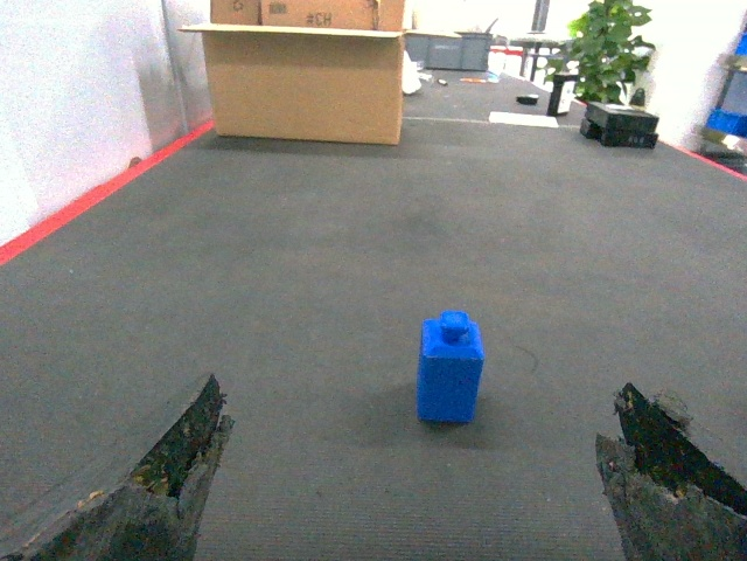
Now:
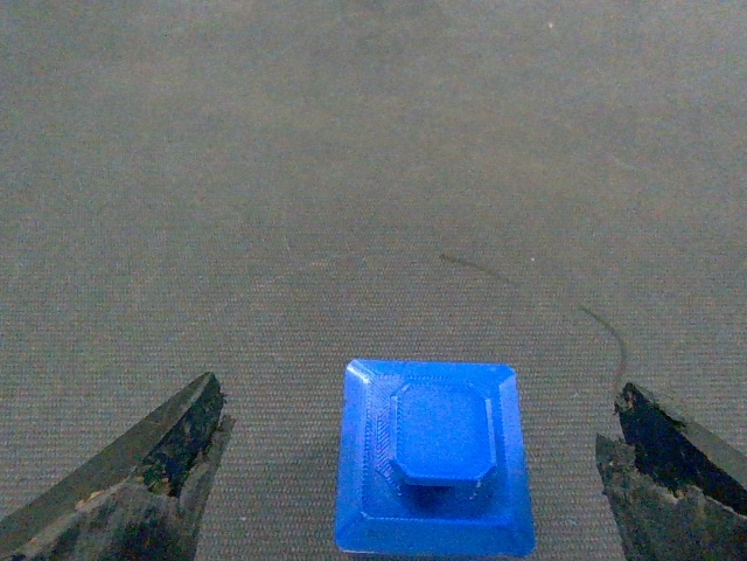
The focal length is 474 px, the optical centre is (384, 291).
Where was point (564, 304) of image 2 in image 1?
[518, 342]
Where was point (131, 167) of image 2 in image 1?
[308, 288]
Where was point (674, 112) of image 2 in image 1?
[576, 274]
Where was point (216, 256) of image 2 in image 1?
[355, 321]
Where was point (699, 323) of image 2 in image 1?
[582, 351]
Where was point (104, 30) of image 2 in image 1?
[280, 234]
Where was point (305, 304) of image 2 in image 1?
[399, 338]
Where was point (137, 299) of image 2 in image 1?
[322, 334]
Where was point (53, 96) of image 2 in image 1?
[262, 260]
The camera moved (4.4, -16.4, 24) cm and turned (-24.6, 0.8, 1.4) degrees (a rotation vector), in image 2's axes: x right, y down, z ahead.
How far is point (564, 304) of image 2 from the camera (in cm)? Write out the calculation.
Same point in image 1: (518, 342)
Lens distortion: small
Without the rotation = (518, 342) rotated by (24.6, -0.8, -1.4) degrees = (516, 130)
Parallax in y = 130 - 304 = -174 px
Pixels from centre = 130 - 291 = -161 px
Depth = (focal length * move down - pixels from centre * move ahead) / parallax = (474 * (-16.4) - (-161) * 24) / (-174) = (-7773.6 - (-3864)) / (-174) = -3909.6 / (-174) = 22.5 cm
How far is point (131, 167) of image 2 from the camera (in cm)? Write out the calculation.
Same point in image 1: (308, 288)
Lens distortion: small
Without the rotation = (308, 288) rotated by (24.6, -0.8, -1.4) degrees = (290, 72)
Parallax in x = 290 - 131 = 159 px
Pixels from centre = 290 - 384 = -94 px
Depth = (focal length * move right - pixels from centre * move ahead) / parallax = (474 * 4.4 - (-94) * 24) / 159 = (2085.6 - (-2256)) / 159 = 4341.6 / 159 = 27.3 cm
